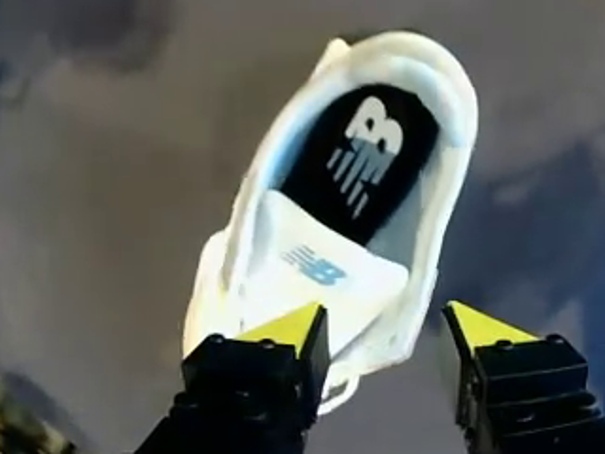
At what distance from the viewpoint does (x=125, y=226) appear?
0.913 feet

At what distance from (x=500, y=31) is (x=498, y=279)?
17.5 centimetres

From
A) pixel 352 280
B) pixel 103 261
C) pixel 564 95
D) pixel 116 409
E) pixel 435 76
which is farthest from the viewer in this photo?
pixel 116 409

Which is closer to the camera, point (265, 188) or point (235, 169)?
point (265, 188)

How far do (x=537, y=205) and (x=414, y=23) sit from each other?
15.2 centimetres

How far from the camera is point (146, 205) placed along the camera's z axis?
27.2cm

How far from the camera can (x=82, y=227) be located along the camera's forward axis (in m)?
0.28

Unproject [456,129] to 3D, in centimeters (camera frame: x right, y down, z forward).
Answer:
(5.6, -3.5, 13.6)

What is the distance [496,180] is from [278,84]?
0.513 ft

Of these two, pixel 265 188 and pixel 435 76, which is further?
pixel 265 188

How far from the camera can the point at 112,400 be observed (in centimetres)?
33.6

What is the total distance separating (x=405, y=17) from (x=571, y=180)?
16.5 centimetres

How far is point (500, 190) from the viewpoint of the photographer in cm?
24.3

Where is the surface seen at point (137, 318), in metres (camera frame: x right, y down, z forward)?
(-0.136, 0.077, 0.301)

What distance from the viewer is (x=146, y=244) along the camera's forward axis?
0.920 ft

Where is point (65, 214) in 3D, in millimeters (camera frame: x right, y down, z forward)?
(-194, -1, 283)

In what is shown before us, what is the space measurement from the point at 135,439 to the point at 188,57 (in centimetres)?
36.6

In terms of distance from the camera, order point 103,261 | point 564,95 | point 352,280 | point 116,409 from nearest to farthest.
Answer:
point 352,280 < point 564,95 < point 103,261 < point 116,409

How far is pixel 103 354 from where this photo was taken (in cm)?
31.9

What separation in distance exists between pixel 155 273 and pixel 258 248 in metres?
0.15

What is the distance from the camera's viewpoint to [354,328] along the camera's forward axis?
16.8 cm

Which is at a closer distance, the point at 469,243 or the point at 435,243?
the point at 435,243

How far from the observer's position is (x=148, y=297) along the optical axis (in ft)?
0.96
